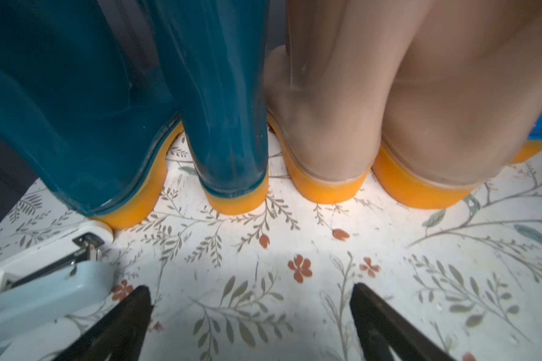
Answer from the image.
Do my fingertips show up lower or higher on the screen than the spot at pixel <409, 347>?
In the image, the fingertips appear higher than the spot at pixel <409, 347>.
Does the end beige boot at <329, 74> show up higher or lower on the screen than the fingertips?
The end beige boot at <329, 74> is higher in the photo.
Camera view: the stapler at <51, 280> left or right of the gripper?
Left, no doubt.
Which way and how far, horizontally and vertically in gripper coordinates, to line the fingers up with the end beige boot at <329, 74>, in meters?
You'd move 0.040 m right and 0.085 m up.
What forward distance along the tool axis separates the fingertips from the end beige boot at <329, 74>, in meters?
The end beige boot at <329, 74>: 0.052 m.
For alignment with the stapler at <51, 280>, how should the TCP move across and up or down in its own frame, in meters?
Shift 0.124 m left and 0.024 m down.
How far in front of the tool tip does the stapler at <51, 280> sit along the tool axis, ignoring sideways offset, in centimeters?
Roughly 2.5 cm ahead of the tips.
